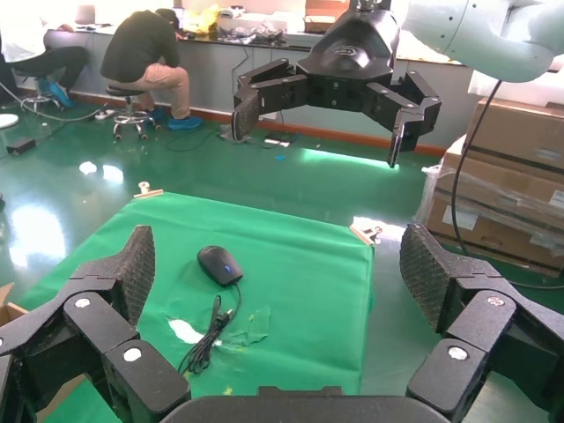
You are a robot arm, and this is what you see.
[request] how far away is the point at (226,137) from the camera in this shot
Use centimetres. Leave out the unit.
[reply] 345.2
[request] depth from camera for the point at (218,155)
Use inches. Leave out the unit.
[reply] 122.6
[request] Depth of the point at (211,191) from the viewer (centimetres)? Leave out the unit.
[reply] 264.7
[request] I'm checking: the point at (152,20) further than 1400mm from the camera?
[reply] yes
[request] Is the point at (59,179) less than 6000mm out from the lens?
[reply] yes
